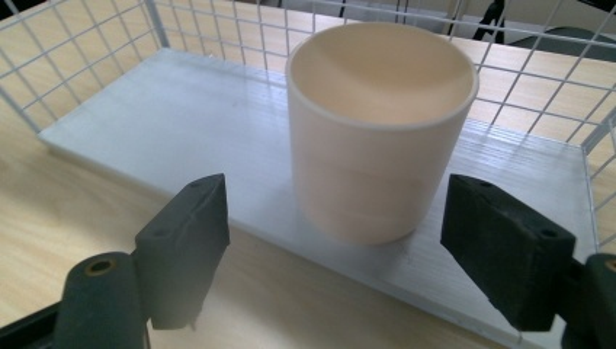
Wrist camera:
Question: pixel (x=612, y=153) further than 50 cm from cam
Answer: Nope

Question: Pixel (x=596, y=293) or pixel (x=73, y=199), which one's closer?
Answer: Pixel (x=596, y=293)

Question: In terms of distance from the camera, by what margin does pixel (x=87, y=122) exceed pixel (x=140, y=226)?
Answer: Around 4.9 cm

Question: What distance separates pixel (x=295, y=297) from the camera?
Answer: Around 18.0 cm

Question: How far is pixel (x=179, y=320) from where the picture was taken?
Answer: Around 7.1 cm

